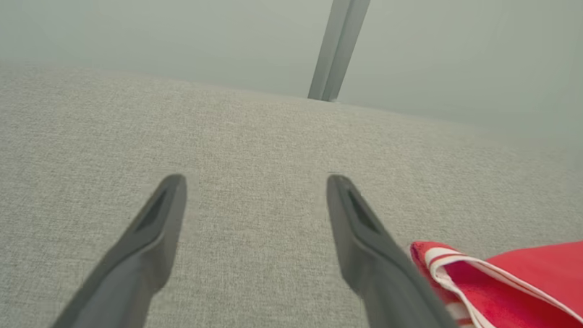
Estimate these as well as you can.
### What's farther from the viewpoint: point 229,11 or point 325,280?
point 229,11

### How far is point 376,50 from me, looking through this camera?
29.5 inches

### How much deeper does point 213,113 sit in the image than point 78,230?
5.9 inches

